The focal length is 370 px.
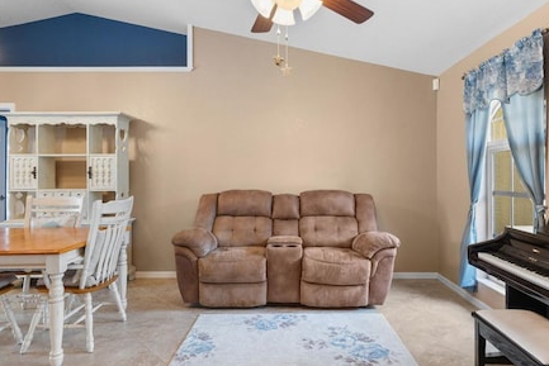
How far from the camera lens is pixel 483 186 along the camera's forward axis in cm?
334

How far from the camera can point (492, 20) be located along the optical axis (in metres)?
2.77

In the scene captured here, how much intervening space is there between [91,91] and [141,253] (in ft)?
6.40

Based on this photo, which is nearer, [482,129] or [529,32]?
[529,32]

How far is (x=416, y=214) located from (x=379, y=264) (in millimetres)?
1243

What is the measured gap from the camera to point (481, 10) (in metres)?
2.66

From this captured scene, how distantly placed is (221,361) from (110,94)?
328cm

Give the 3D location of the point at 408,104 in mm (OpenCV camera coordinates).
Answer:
(1540, -898, 4168)

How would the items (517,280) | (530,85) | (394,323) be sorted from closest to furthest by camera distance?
(517,280), (530,85), (394,323)

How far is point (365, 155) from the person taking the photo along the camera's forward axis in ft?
13.8

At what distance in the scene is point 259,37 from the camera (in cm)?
416

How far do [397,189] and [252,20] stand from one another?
94.9 inches

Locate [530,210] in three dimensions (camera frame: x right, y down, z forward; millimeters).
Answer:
(1951, 211, 2761)

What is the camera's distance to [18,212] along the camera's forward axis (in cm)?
417

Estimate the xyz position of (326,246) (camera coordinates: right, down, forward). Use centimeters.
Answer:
(53, 63, 373)

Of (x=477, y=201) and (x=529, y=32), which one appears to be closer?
(x=529, y=32)

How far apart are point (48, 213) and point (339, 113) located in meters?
3.10

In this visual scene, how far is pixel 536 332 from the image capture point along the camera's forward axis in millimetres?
1596

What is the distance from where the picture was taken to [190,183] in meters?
4.32

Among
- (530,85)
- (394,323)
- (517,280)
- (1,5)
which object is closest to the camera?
(517,280)

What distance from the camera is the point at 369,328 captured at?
284 cm

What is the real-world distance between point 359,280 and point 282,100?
85.5 inches
